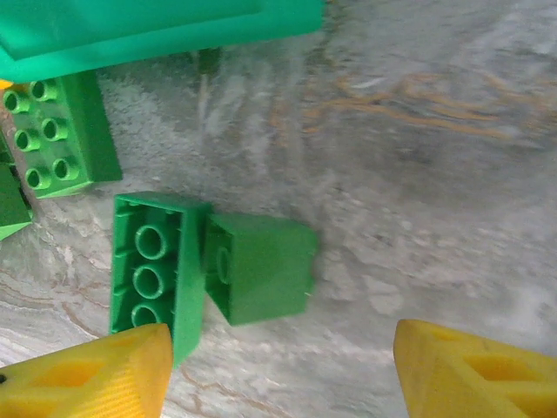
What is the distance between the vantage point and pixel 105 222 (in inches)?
6.31

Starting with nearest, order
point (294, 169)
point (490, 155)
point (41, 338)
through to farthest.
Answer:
point (490, 155) < point (294, 169) < point (41, 338)

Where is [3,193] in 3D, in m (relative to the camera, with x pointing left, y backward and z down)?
(0.132, -0.161, -0.007)

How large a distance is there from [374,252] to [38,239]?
168 millimetres

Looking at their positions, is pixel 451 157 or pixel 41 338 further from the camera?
pixel 41 338

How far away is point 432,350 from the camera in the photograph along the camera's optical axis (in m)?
0.07

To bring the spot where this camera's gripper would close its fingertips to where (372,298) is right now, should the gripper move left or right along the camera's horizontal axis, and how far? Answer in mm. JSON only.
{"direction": "right", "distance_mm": 34}

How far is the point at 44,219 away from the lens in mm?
172

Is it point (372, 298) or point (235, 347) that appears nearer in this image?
point (372, 298)

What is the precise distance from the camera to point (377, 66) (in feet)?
0.38

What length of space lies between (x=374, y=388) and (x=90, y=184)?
14.1cm

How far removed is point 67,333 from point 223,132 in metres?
0.14

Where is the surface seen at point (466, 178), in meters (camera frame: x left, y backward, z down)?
(-0.062, -0.112, -0.010)

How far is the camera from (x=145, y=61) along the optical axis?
0.14m

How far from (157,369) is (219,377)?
0.08 meters

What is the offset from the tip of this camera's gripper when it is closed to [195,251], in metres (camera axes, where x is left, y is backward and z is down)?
(0.033, -0.035, -0.020)

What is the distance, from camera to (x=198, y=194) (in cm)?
14.3

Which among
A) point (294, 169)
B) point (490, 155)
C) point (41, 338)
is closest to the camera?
point (490, 155)

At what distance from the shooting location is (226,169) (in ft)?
0.45

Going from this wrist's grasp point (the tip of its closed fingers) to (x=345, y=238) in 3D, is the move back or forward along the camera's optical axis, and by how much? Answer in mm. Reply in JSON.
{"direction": "forward", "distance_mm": 33}

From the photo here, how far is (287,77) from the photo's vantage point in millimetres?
125

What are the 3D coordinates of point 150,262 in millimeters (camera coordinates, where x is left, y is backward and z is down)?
(50, -132, 21)

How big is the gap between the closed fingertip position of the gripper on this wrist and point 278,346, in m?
0.05

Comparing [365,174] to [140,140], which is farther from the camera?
[140,140]

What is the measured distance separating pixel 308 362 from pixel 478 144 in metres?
0.10

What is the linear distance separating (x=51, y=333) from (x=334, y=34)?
20.2 centimetres

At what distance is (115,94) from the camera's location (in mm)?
149
